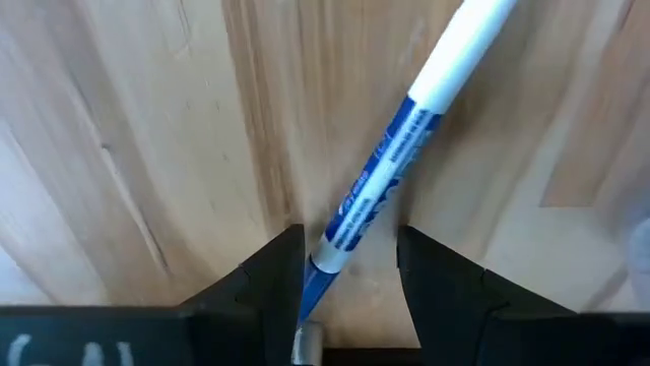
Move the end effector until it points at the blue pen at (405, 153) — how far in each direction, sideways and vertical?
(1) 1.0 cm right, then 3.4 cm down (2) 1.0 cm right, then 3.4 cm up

(2)

